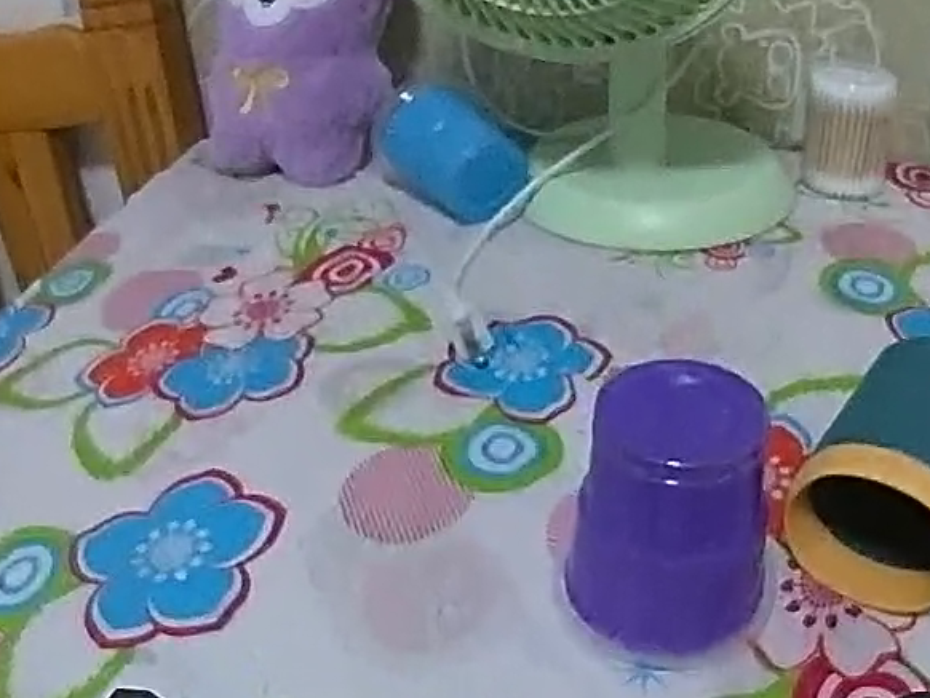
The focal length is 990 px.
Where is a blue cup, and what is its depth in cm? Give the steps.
Pixel: (438, 142)
Opposite edges: (411, 191), (488, 114)
Apparent size = √((488 - 411)² + (191 - 114)²) = 109 px
True size ≈ 6.5 cm
Distance from the camera = focal length × true size / apparent size = 990 × 6.5 / 109 = 59.0 cm
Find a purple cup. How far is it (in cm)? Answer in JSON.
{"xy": [670, 503], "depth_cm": 27.8}
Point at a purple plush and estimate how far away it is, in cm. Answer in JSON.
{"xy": [296, 85], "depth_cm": 59.3}
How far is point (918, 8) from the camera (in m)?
0.570
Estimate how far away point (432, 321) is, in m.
0.487
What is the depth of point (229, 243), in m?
0.571
